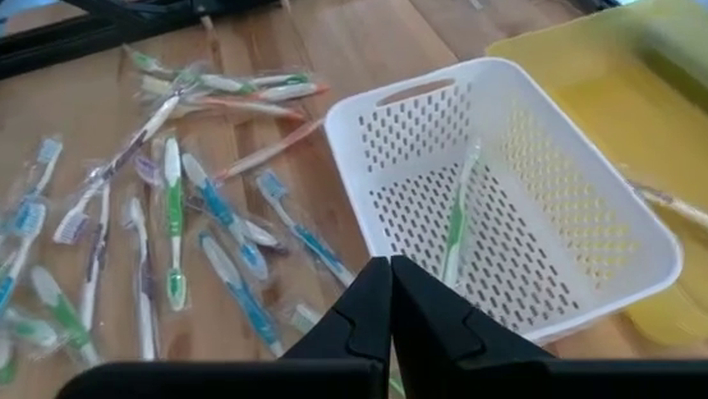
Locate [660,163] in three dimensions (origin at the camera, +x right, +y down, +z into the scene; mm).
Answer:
(247, -29, 331)

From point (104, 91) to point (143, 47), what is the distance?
3.37 inches

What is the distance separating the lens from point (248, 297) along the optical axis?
1.000 ft

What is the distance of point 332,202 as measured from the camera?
0.351 metres

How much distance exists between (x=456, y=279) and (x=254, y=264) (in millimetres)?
143

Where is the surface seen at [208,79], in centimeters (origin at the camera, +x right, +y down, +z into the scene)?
(-15.5, -12.7, 44.3)

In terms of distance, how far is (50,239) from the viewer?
14.40 inches

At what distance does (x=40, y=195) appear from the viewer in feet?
1.306

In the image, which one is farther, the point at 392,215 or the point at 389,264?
the point at 392,215

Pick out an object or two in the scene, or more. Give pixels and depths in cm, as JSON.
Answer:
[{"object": "green-and-white toothbrush", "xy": [456, 219], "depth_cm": 30.6}]

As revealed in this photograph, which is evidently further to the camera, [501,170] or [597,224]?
[501,170]

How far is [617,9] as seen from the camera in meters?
0.354

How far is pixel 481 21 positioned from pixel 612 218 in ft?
1.035

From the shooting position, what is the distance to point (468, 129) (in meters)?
0.347

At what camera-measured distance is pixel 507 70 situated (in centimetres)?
29.9

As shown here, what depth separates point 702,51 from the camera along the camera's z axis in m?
0.351

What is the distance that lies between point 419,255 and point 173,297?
0.189 metres
